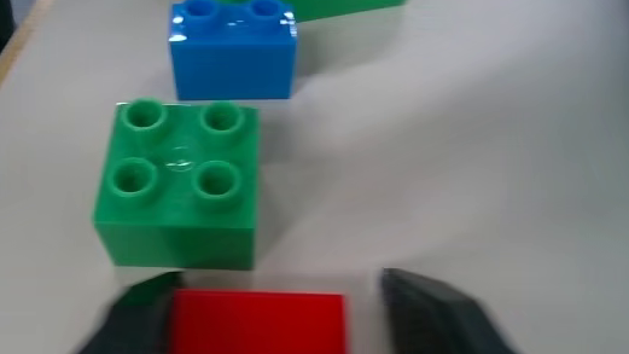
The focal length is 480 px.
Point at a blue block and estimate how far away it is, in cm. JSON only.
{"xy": [234, 51], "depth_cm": 11.6}
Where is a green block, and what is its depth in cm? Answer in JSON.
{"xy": [178, 192], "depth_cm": 9.3}
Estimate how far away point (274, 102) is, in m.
0.13
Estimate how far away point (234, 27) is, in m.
0.12
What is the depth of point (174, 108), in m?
0.10
